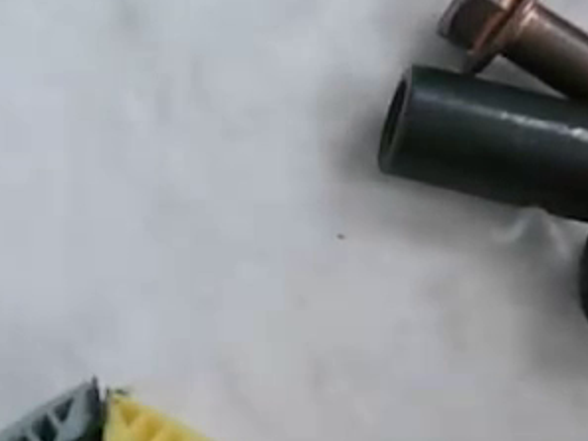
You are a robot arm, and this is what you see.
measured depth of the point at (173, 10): 157 millimeters
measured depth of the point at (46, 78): 152 millimeters
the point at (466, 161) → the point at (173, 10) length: 57 millimeters
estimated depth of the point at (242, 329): 145 millimeters
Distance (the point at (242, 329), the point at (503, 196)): 45 millimeters
